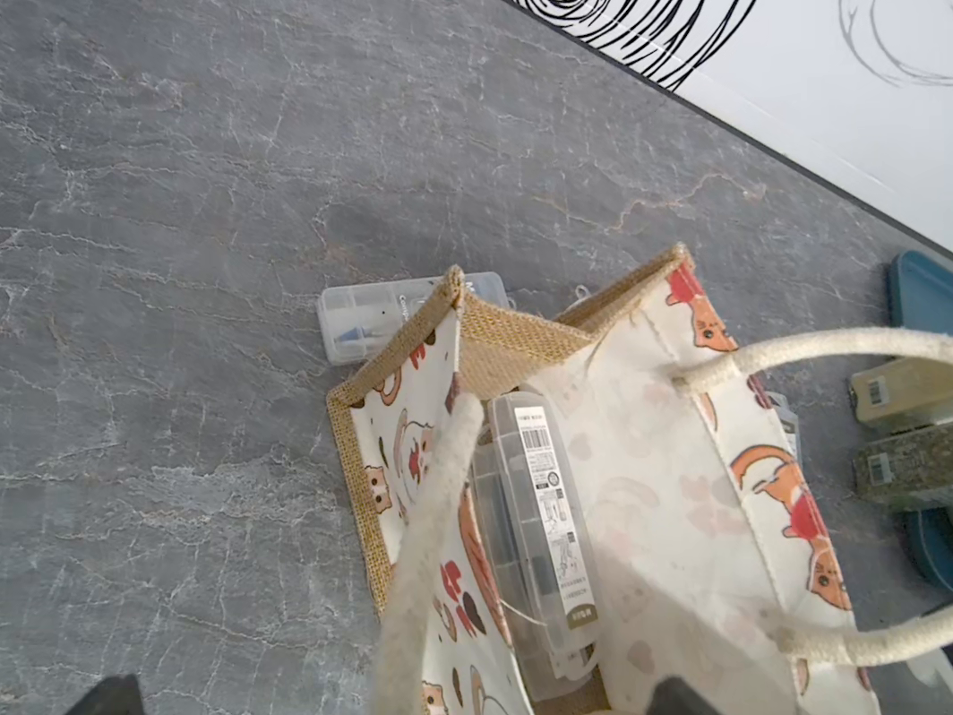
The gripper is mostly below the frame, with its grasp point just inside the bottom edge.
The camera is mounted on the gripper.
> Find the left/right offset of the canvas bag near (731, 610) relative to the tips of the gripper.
right by 158 millimeters
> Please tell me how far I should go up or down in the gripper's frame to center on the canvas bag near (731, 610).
down by 139 millimeters
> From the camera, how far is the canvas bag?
around 282 millimeters
